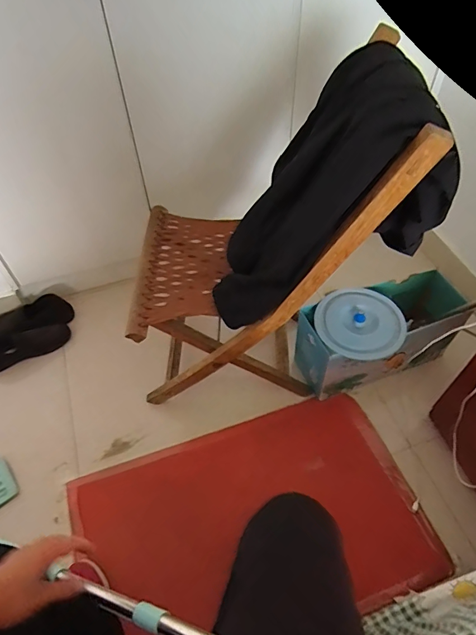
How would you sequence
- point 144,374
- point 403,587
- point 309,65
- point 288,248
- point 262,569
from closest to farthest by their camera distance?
point 262,569 → point 288,248 → point 403,587 → point 309,65 → point 144,374

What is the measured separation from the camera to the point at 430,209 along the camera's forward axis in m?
0.639

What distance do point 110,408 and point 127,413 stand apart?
57 millimetres

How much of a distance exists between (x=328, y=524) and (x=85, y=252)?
107.6cm

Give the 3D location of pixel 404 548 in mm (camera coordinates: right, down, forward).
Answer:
(365, 504, 934)

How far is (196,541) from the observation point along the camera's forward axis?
39.26 inches

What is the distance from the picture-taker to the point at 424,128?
50.9cm

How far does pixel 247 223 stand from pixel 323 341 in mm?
362

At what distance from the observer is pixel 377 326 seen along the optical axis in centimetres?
100.7

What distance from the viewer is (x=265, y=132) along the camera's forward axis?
3.694 feet

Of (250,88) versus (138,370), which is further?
(138,370)

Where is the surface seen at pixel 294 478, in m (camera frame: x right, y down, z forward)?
(0.138, 0.391, 1.039)

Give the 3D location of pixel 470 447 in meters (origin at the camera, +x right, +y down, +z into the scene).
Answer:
(0.495, 0.277, 0.911)

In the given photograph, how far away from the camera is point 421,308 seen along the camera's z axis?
117.1 centimetres

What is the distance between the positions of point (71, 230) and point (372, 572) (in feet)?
3.825

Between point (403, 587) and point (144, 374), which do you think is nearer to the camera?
point (403, 587)

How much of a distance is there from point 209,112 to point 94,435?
0.873m

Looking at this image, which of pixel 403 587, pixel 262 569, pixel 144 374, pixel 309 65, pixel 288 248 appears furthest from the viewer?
pixel 144 374

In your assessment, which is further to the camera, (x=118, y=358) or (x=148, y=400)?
(x=118, y=358)

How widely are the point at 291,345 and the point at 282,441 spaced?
25.1 cm

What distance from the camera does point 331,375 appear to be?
1.060 metres

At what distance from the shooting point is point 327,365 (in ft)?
3.358

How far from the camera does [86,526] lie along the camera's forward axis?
993mm
